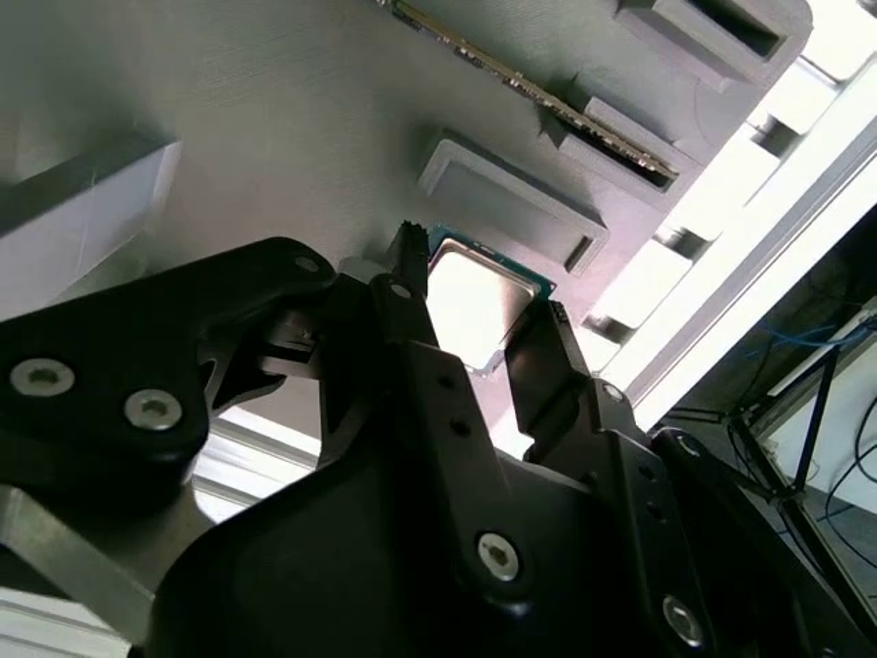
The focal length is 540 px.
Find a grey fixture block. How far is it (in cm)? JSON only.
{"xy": [495, 202], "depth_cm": 15.8}
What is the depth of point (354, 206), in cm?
17.1
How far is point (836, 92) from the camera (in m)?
0.156
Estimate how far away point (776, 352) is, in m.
1.200
